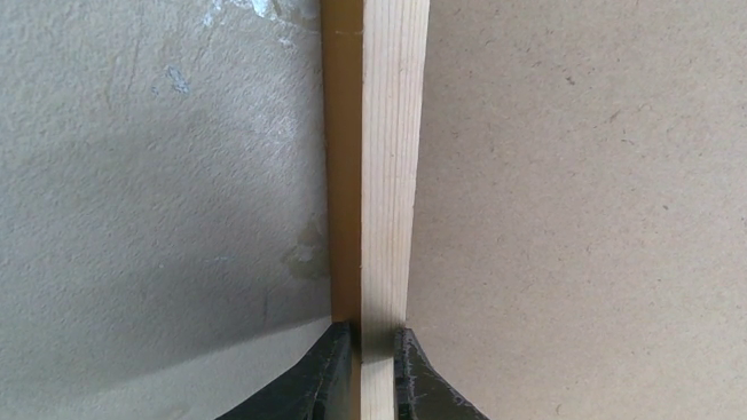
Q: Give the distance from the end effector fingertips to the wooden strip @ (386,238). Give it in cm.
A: About 3.6 cm
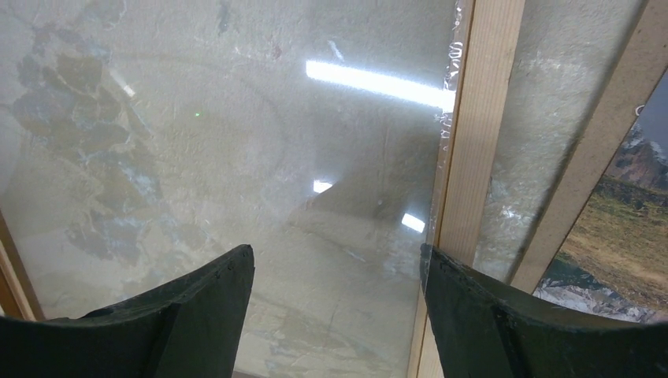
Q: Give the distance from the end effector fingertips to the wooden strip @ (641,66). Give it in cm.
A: About 13.2 cm
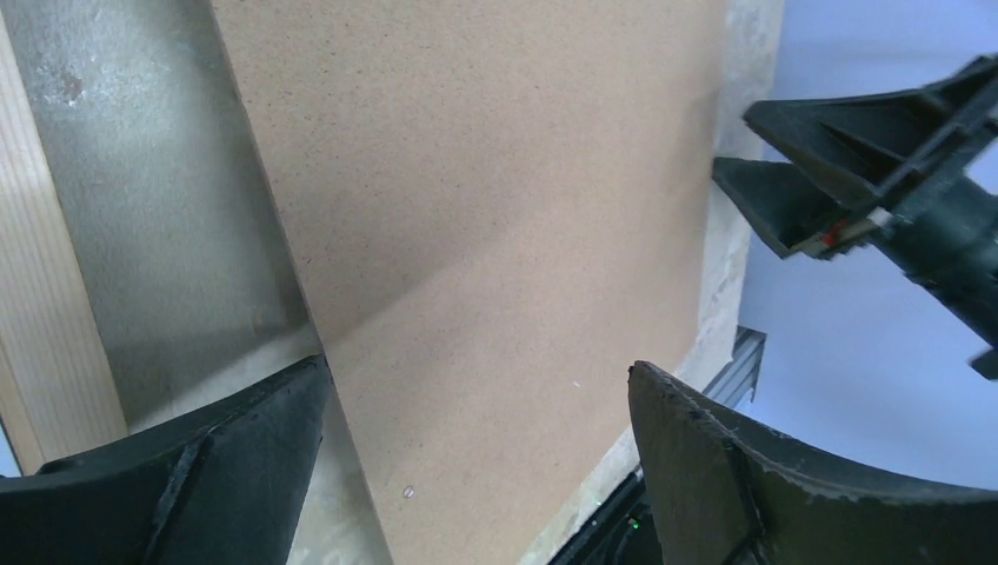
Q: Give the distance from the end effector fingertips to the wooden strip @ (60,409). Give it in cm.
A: About 10.5 cm
